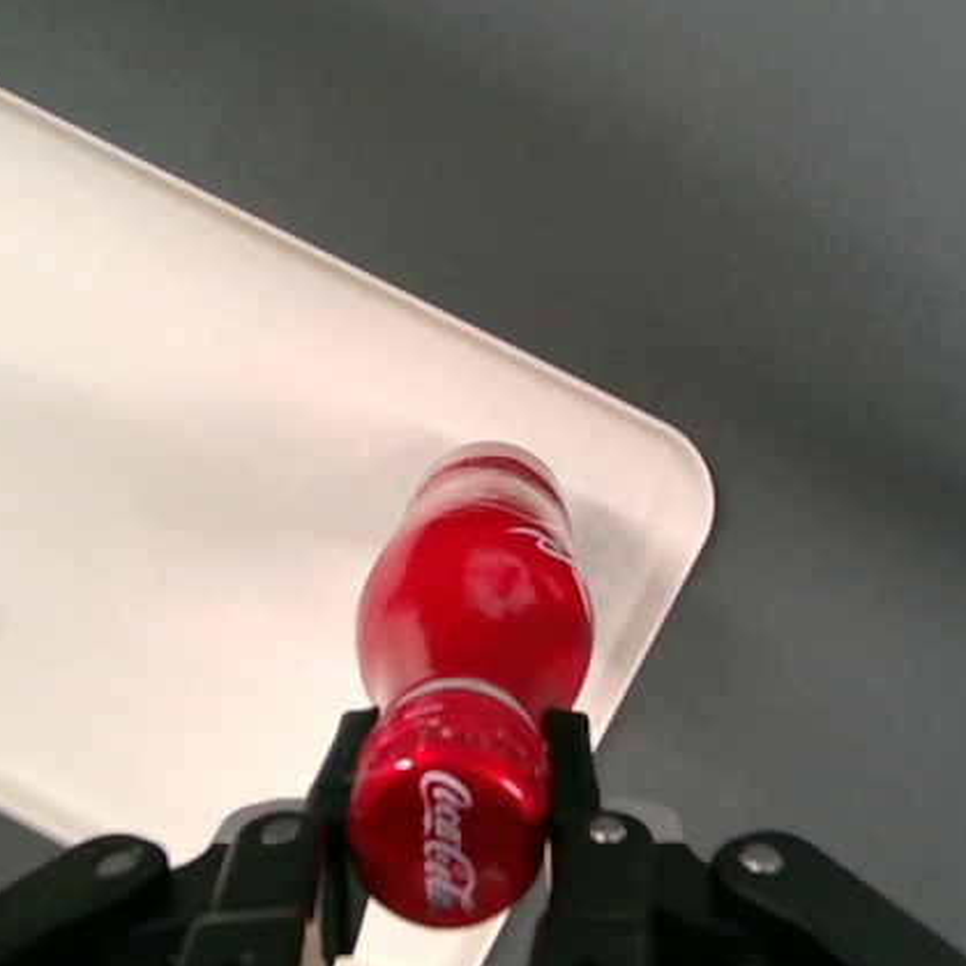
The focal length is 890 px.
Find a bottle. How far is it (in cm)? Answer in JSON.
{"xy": [476, 623], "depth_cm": 15.5}
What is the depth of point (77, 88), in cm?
34.3
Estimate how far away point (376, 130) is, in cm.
34.1
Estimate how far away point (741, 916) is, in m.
0.098
